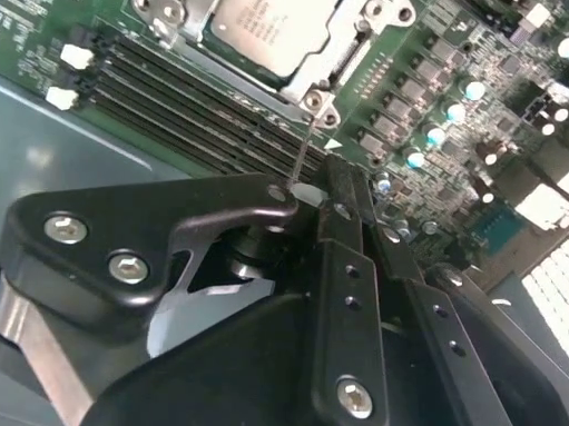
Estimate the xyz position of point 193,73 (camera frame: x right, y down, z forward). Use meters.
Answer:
(-0.041, -0.063, 0.201)

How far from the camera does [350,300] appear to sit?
0.273ft

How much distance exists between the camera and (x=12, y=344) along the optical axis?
0.256 ft

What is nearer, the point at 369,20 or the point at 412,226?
the point at 369,20

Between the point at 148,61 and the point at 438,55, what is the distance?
127 mm

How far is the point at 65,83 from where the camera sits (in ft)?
0.630

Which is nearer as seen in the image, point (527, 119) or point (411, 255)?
point (411, 255)

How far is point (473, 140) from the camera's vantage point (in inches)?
8.43

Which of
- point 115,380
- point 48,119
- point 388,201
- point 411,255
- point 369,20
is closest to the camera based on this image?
point 115,380

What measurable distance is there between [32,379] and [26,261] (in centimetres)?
2.5

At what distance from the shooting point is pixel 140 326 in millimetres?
71

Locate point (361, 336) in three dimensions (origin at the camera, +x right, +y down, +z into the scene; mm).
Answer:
(13, 21, 74)

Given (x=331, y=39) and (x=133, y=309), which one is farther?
(x=331, y=39)

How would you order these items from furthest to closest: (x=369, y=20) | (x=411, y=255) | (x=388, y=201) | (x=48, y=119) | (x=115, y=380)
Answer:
(x=388, y=201), (x=48, y=119), (x=369, y=20), (x=411, y=255), (x=115, y=380)

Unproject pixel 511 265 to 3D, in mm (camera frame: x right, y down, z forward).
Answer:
(117, 27, 221)

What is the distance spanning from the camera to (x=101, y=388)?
0.209 ft

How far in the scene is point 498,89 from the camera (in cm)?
20.0

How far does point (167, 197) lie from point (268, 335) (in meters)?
0.035

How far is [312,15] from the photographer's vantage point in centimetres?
17.9

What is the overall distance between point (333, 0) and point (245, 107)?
0.062m

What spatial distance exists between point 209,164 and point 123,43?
0.067m

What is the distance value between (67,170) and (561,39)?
219mm

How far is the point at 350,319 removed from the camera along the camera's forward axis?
0.077m
